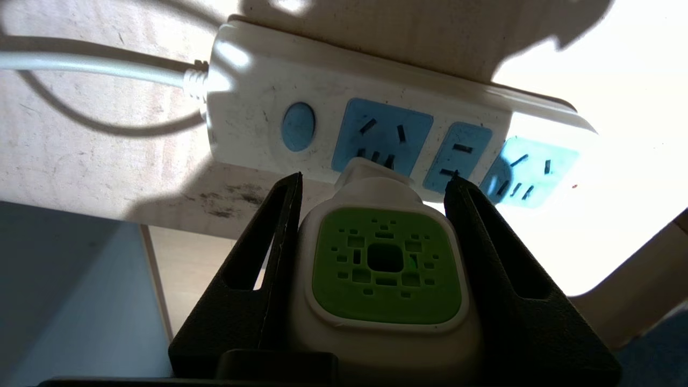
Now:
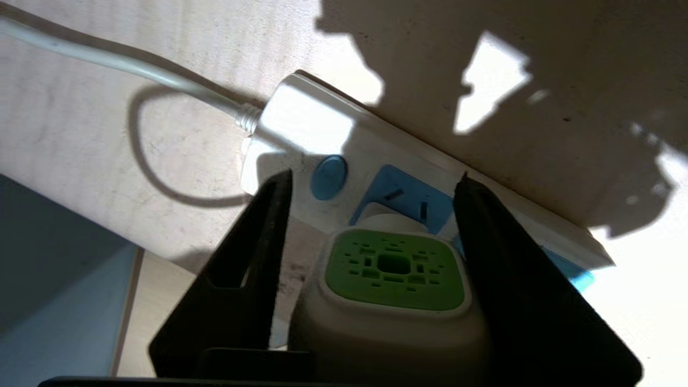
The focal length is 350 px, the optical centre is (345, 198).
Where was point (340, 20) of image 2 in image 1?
out of view
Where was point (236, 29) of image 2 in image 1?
out of view
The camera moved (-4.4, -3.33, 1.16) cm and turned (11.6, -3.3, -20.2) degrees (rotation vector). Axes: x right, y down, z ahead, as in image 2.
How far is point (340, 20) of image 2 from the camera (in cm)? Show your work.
Same point in image 1: out of view, so can't triangulate
Depth ≈ 12.7 cm
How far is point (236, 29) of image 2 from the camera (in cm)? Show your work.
Same point in image 1: out of view, so can't triangulate
Depth ≈ 13.6 cm
